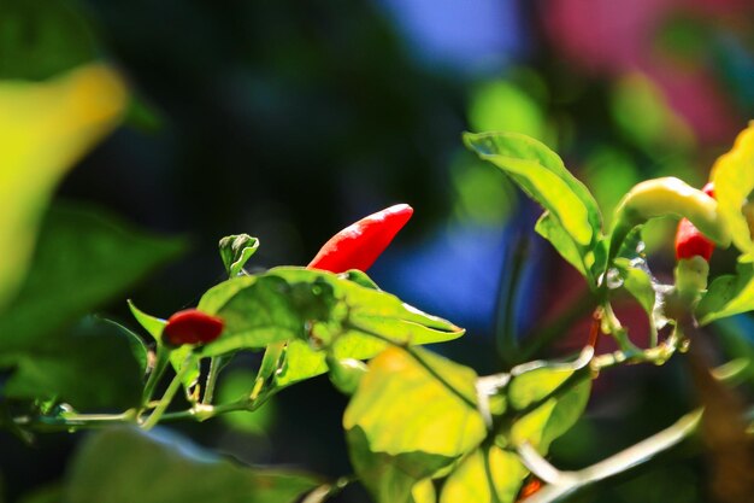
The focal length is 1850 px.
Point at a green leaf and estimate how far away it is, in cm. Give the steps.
Position in the image: (314, 314)
Opposite edges: (199, 304), (461, 331)
Size in the image = sqrt((461 - 199)^2 + (331 - 304)^2) = 263 px
Actual size ≈ 4.9 cm
Distance = focal length * actual size / size in the image = 1850 * 4.9 / 263 = 34.5 cm
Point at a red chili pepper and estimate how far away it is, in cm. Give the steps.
Position in the image: (361, 240)
Opposite edges: (310, 268), (412, 209)
Size in the image = sqrt((412 - 310)^2 + (268 - 209)^2) = 118 px
Actual size ≈ 2.4 cm
Distance = focal length * actual size / size in the image = 1850 * 2.4 / 118 = 37.6 cm
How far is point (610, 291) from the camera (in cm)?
37.7
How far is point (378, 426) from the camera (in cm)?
33.9
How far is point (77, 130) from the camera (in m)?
0.241
